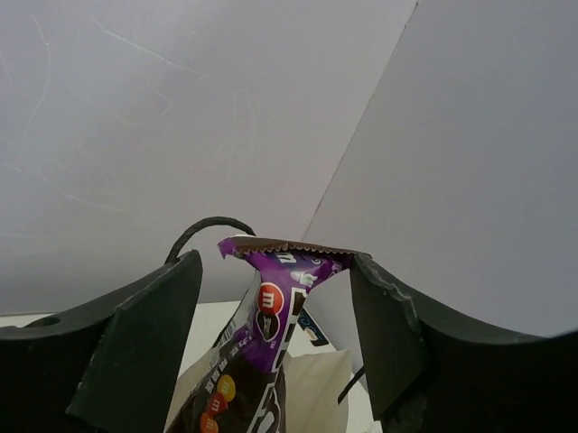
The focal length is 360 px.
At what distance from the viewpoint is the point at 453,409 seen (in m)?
0.063

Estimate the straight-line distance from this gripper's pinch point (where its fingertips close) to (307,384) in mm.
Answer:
141

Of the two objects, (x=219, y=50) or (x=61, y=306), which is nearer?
(x=219, y=50)

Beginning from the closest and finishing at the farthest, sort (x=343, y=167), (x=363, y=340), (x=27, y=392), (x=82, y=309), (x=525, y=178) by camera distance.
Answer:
1. (x=27, y=392)
2. (x=82, y=309)
3. (x=363, y=340)
4. (x=525, y=178)
5. (x=343, y=167)

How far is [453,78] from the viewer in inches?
17.91

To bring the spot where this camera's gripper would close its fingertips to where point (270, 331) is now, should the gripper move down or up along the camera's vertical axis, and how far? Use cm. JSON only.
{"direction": "down", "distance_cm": 2.4}

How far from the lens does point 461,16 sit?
0.449 metres

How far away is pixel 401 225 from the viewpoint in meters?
0.507

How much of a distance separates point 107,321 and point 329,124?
0.505m

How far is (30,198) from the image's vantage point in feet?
1.270

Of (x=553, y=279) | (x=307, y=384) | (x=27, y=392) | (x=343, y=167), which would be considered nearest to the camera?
(x=27, y=392)

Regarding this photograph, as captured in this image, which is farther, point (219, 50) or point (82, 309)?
point (219, 50)

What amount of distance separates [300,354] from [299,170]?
285 millimetres

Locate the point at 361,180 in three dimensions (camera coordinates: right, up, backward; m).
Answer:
(0.115, 0.065, -0.561)

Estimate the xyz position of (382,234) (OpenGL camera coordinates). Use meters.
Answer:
(0.140, -0.018, -0.530)

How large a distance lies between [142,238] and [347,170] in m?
0.332

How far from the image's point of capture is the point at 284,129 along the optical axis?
0.503 m

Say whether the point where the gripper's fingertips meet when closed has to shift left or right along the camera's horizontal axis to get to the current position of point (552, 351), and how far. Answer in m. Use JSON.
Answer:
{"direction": "right", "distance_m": 0.037}

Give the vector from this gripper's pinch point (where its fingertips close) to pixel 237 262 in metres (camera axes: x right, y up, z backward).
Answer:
(-0.081, -0.054, -0.456)

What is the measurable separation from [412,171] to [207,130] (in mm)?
286

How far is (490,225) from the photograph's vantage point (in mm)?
414

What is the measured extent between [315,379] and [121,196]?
0.329m

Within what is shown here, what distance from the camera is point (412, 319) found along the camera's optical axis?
0.081 m

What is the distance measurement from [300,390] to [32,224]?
1.183ft

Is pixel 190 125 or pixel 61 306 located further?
pixel 61 306

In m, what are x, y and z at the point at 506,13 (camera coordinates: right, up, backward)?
(0.255, 0.246, -0.411)

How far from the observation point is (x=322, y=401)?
23.2 centimetres
